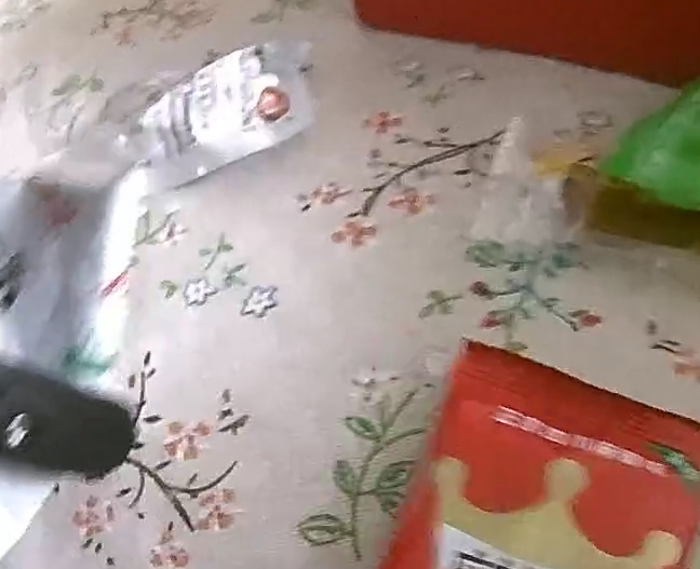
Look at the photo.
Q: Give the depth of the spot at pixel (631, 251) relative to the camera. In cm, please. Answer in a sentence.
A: Measured from the camera, the spot at pixel (631, 251) is 19.7 centimetres away.
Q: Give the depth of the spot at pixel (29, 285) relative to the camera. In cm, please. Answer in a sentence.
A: Measured from the camera, the spot at pixel (29, 285) is 15.9 centimetres away.
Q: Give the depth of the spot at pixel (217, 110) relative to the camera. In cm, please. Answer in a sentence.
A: Measured from the camera, the spot at pixel (217, 110) is 23.6 centimetres away.
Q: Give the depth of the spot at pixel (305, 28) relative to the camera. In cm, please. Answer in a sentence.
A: Measured from the camera, the spot at pixel (305, 28) is 28.6 centimetres away.
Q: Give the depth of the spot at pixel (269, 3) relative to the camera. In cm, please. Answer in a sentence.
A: Measured from the camera, the spot at pixel (269, 3) is 30.3 centimetres away.
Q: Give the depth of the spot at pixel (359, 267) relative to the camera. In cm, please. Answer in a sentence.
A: Measured from the camera, the spot at pixel (359, 267) is 20.9 centimetres away.
